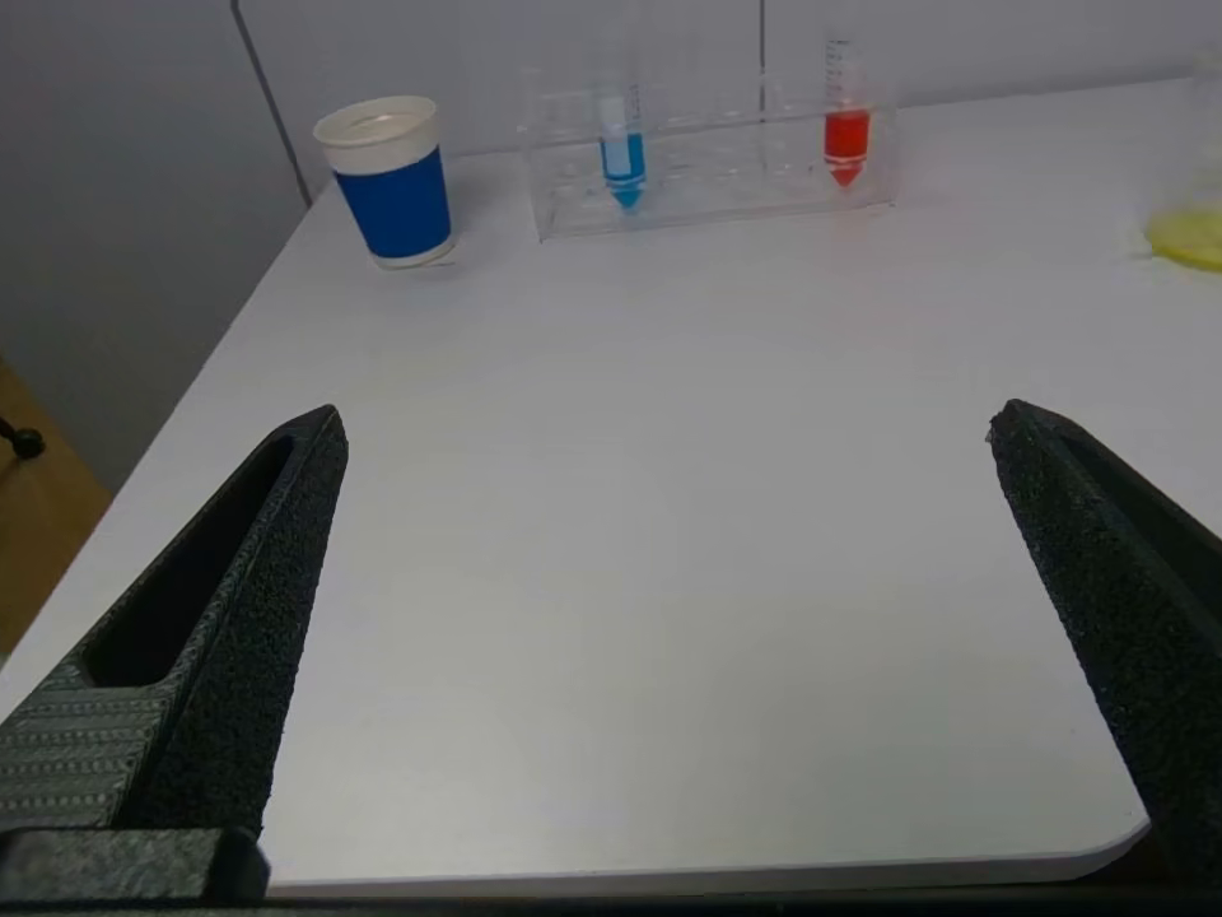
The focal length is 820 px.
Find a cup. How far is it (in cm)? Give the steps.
Pixel: (376, 135)
Endpoints: (372, 99), (395, 268)
Apparent size = √((395 - 372)² + (268 - 99)²) = 171 px
True size ≈ 11.4 cm
Distance = focal length · true size / apparent size = 820 · 11.4 / 171 = 54.7 cm
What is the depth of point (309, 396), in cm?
47.6
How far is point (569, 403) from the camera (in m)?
0.442
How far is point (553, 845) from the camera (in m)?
0.267
